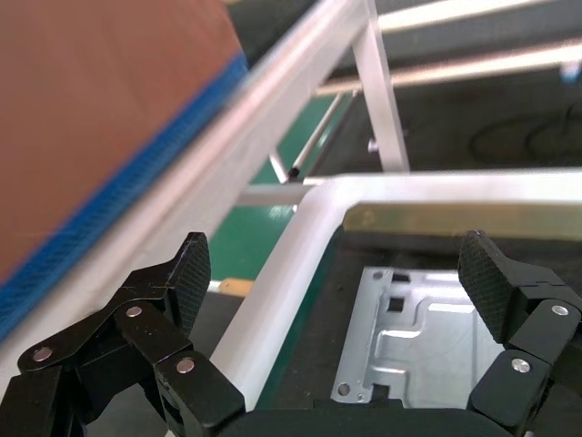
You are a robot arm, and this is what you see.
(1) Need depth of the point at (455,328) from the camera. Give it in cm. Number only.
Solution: 29.6
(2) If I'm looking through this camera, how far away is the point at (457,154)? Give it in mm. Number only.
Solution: 1061
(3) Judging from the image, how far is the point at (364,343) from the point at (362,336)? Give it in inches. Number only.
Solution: 0.3
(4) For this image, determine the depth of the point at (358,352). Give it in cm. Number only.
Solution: 30.8
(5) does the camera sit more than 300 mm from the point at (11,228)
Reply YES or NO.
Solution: NO
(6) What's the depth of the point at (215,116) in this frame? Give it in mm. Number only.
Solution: 213
